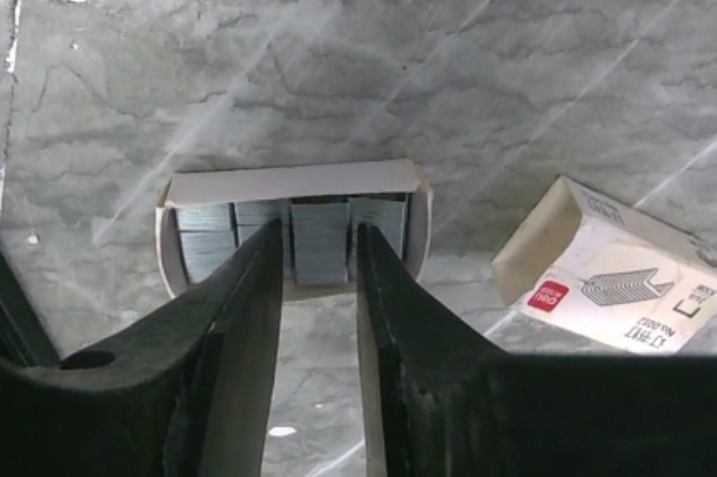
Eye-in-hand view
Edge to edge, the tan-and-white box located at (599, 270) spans 3 cm.
